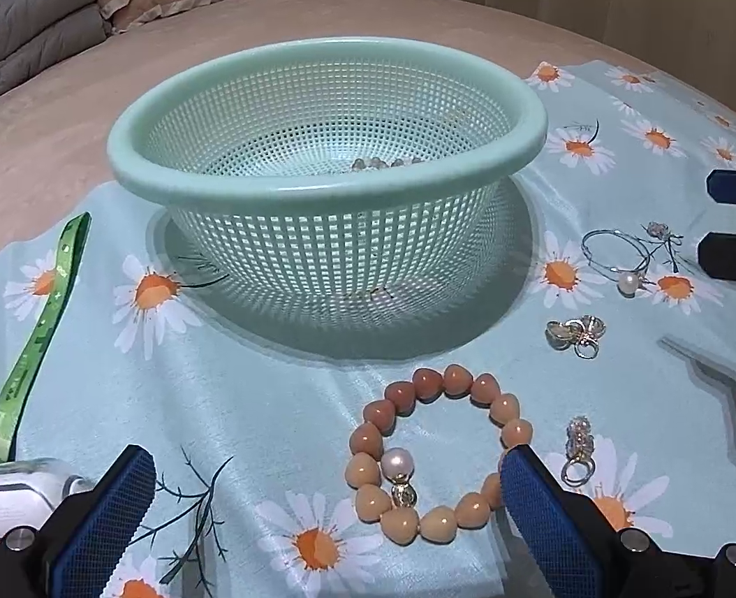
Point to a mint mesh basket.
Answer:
(327, 191)

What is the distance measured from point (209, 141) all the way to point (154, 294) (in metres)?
0.120

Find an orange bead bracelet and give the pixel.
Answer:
(469, 513)

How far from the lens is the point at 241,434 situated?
0.144 m

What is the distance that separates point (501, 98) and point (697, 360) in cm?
16.5

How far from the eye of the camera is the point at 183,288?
0.614ft

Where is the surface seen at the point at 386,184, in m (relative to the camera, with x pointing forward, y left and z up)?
(0.122, -0.006, 0.033)

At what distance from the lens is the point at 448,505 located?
0.133 m

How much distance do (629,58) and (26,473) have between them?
0.883m

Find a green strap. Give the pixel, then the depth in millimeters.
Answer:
[40, 334], 178 millimeters

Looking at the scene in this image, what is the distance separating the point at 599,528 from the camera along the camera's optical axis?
0.228 feet

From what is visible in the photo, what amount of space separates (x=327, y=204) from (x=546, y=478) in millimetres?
94

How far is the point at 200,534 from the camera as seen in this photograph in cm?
12.4

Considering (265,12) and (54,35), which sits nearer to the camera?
(265,12)

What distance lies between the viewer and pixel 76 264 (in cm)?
20.6

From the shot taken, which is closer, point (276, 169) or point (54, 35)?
point (276, 169)

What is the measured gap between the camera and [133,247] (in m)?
0.202

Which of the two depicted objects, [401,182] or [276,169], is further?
[276,169]

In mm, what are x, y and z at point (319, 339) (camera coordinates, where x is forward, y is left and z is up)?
(183, 21, -17)

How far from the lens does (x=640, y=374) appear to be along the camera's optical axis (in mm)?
166
